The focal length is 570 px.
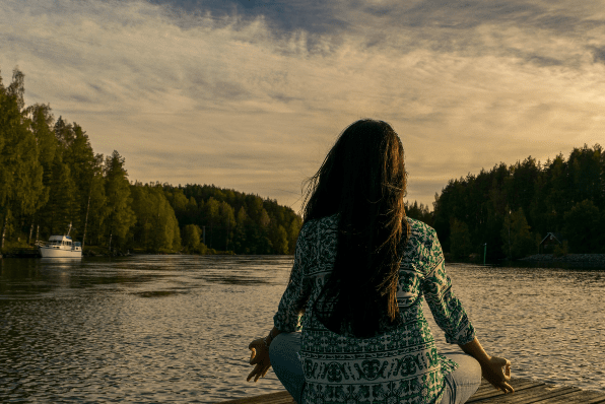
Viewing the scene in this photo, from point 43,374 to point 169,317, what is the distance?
7.83 m

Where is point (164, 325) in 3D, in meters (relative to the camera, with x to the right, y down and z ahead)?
(-3.75, 3.42, 16.08)

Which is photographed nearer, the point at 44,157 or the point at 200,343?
the point at 200,343

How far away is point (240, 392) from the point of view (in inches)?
342

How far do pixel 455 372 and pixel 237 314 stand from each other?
1599 centimetres

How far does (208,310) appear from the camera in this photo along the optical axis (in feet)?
65.9

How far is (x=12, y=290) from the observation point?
82.5ft

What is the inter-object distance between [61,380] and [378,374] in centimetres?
799

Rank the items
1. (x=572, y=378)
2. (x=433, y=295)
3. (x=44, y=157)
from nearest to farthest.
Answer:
(x=433, y=295) < (x=572, y=378) < (x=44, y=157)

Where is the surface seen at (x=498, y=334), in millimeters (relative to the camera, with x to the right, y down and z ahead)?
(5268, 3556, 14726)

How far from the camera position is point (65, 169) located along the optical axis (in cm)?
6804

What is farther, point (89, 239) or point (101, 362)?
point (89, 239)

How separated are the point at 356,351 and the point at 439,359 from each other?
619 millimetres

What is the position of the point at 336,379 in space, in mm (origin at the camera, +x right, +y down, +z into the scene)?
(195, 1009, 3202)

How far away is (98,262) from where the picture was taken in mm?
64066

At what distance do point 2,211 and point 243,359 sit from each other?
2151 inches

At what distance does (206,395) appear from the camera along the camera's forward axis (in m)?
8.52

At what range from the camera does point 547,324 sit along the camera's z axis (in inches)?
654

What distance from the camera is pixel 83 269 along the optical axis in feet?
153

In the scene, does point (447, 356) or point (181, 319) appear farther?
point (181, 319)

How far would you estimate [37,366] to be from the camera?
34.8 feet

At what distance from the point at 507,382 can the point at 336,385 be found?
139cm

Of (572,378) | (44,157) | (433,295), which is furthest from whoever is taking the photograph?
(44,157)
